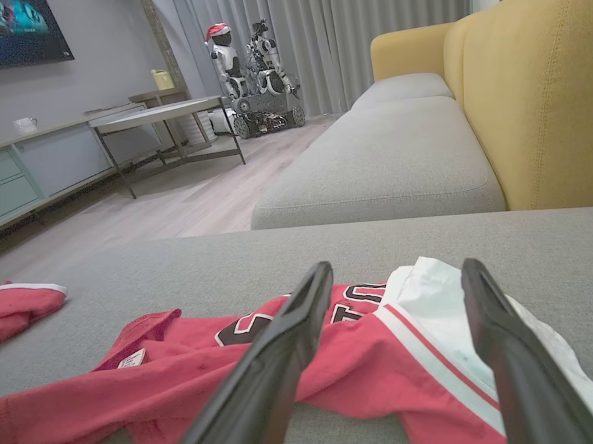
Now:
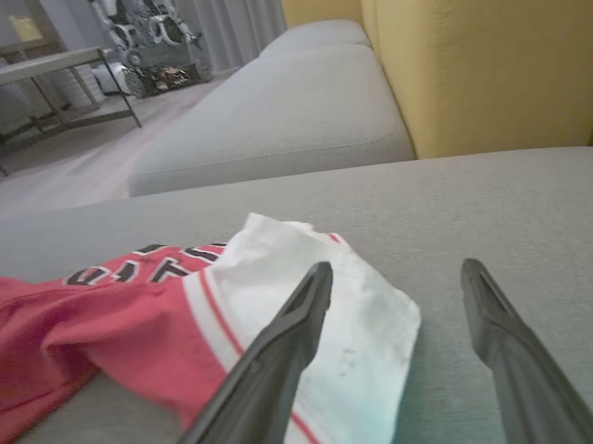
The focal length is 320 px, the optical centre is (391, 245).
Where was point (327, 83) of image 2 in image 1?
[421, 134]
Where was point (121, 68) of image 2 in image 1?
[232, 113]
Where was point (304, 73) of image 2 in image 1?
[399, 124]
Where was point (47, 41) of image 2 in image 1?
[177, 90]
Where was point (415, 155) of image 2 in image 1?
[507, 204]
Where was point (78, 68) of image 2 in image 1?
[199, 112]
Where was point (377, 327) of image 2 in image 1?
hidden
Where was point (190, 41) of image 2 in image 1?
[289, 91]
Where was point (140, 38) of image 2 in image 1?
[249, 88]
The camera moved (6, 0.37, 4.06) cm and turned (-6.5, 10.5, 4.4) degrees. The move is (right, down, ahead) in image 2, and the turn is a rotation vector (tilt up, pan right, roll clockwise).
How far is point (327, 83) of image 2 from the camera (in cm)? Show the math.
Match in image 1: (421, 134)
Lens distortion: small
With the camera's turn undone = (421, 134) rotated by (6.5, -10.5, -4.4) degrees = (352, 91)
Shift in x = 352 - 327 = 25 px
Pixels from centre = 352 - 391 = -39 px
Depth = (focal length × move right - pixels from centre × move ahead) / shift = (320 × 6 - (-39) × 4.06) / 25 = (1920 - (-158.34)) / 25 = 2078.34 / 25 = 83.1 cm
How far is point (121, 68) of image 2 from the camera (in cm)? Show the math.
Match in image 1: (232, 113)
Lens distortion: too large to triangulate
Depth ≈ 263.5 cm
